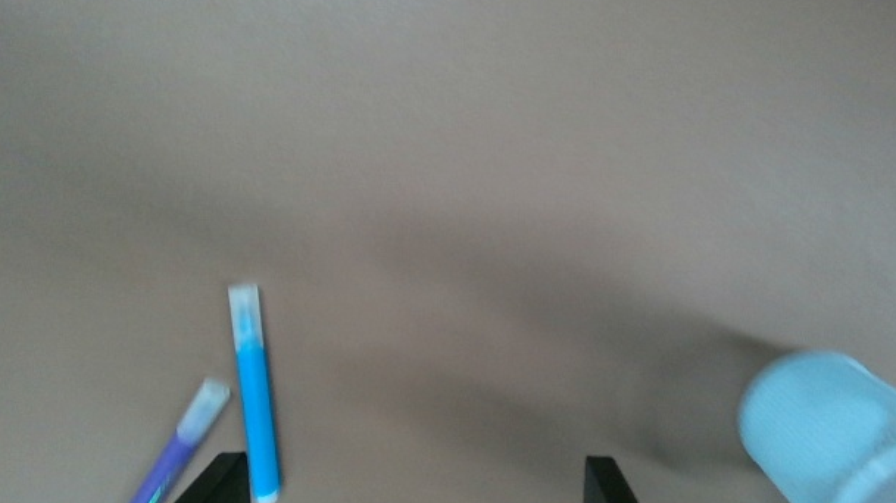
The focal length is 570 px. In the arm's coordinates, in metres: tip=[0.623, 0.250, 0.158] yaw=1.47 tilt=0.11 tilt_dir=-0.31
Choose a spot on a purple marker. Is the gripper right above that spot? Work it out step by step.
Purple marker: pixel (214, 393)
Where the gripper would land: (444, 308)
Error right in the picture ≈ -0.132 m
Error up in the picture ≈ -0.049 m
Picture right, in the arm's axes = (cos(yaw), sin(yaw)) = (cos(1.47), sin(1.47)) = (0.101, 0.995)
Picture up, in the arm's axes = (-sin(yaw), cos(yaw)) = (-0.995, 0.101)
Move = error right × picture right + error up × picture up = -0.132 × (0.101, 0.995) + (-0.049) × (-0.995, 0.101) = (0.035, -0.136) m
Target = tip + move = (0.623, 0.250) + (0.035, -0.136) = (0.658, 0.114) m
Distance to move = √(0.035² + (-0.136)²) = 0.140 m
Lined up (within 0.02 m)? 0.140 ≥ 0.02, so no
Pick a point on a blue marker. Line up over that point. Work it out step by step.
Blue marker: pixel (243, 296)
Where the gripper would land: (444, 308)
Error right in the picture ≈ -0.109 m
Error up in the picture ≈ 0.009 m
Picture right, in the arm's axes = (cos(yaw), sin(yaw)) = (cos(1.47), sin(1.47)) = (0.101, 0.995)
Picture up, in the arm's axes = (-sin(yaw), cos(yaw)) = (-0.995, 0.101)
Move = error right × picture right + error up × picture up = -0.109 × (0.101, 0.995) + 0.009 × (-0.995, 0.101) = (-0.020, -0.108) m
Target = tip + move = (0.623, 0.250) + (-0.020, -0.108) = (0.603, 0.142) m
Distance to move = √((-0.020)² + (-0.108)²) = 0.110 m
Lined up before the move (within 0.02 m)? 0.110 ≥ 0.02, so no
